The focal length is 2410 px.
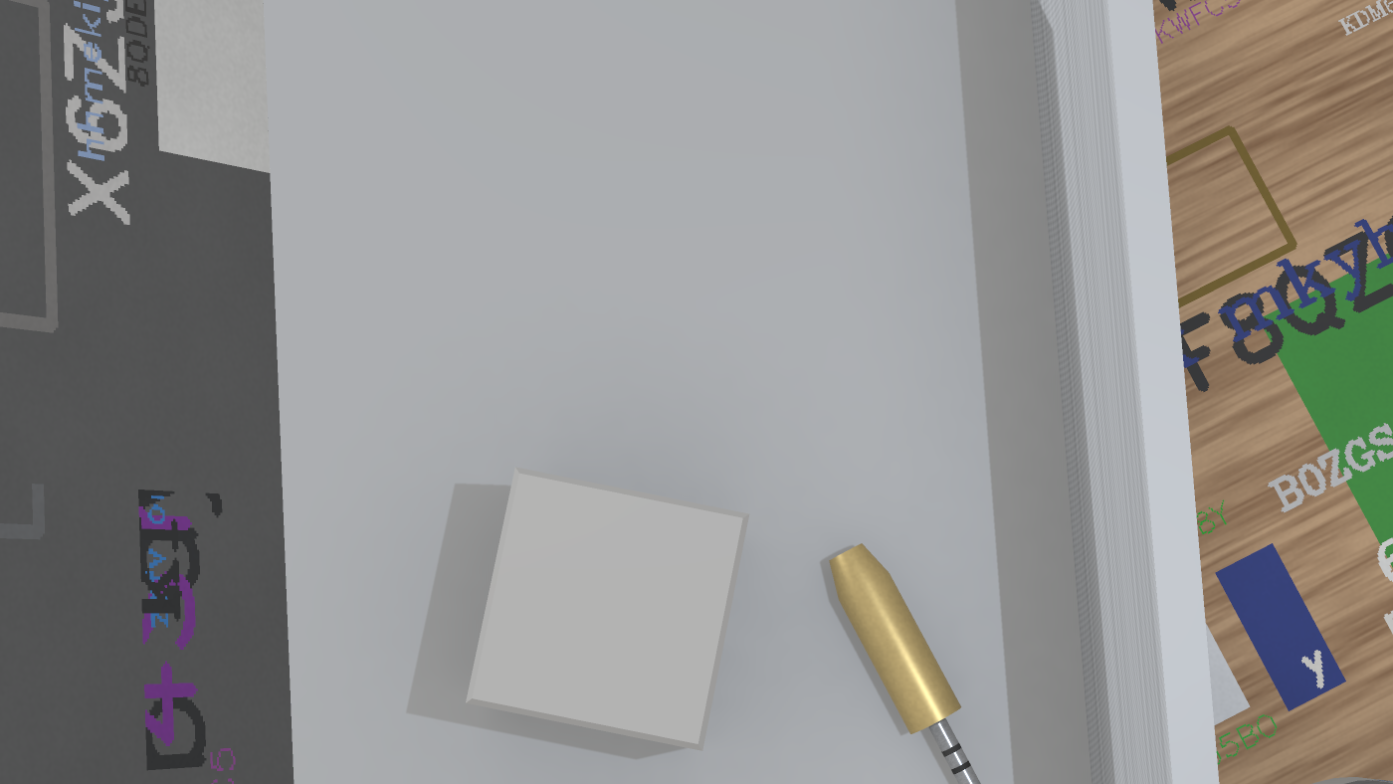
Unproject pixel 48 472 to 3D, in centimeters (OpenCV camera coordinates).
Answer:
(-7.9, 1.0, 29.4)

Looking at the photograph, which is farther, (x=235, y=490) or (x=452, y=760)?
(x=452, y=760)

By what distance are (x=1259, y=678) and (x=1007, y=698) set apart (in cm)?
4.7

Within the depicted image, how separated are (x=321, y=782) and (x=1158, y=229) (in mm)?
178

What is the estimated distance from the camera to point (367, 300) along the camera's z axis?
0.44 metres

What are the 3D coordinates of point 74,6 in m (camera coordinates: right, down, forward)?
(-0.079, -0.049, 0.307)

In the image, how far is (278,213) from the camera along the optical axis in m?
0.45

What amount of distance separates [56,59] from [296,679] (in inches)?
6.36

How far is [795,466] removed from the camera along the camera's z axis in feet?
1.45

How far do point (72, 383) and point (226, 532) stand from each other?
3.1 centimetres

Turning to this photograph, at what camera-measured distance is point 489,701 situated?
0.40 metres

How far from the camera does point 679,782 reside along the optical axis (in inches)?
17.06

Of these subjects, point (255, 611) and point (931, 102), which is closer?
point (255, 611)

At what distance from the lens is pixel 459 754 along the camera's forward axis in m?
0.43

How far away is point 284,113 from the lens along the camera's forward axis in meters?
0.45

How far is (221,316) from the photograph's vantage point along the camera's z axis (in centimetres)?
32.1
